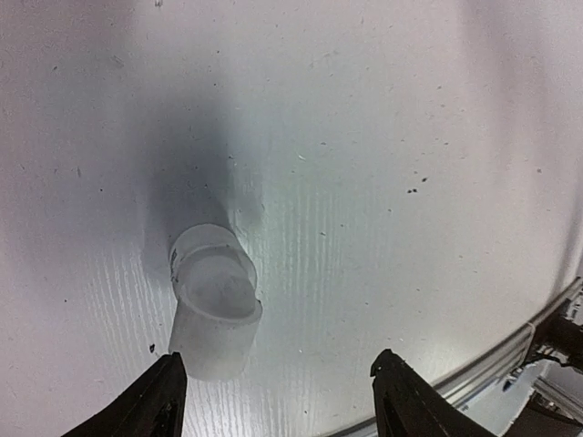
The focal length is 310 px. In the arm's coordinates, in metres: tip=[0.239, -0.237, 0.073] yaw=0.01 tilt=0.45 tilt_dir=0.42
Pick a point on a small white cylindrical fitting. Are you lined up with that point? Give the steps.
Small white cylindrical fitting: pixel (219, 309)
Going straight down, the gripper lands at: (260, 332)
Gap right in the image ≈ -0.015 m
Gap up in the image ≈ 0.012 m
Image right, in the arm's axes = (cos(yaw), sin(yaw)) = (cos(0.01), sin(0.01)) = (1.000, 0.010)
Image up, in the arm's axes = (-sin(yaw), cos(yaw)) = (-0.010, 1.000)
Move = gap right × image right + gap up × image up = -0.015 × (1.000, 0.010) + 0.012 × (-0.010, 1.000) = (-0.015, 0.012) m
Target = tip + move = (0.239, -0.237) + (-0.015, 0.012) = (0.224, -0.225) m
Distance to move = √((-0.015)² + 0.012²) = 0.019 m
Lined up (within 0.02 m)? 0.019 < 0.02, so yes
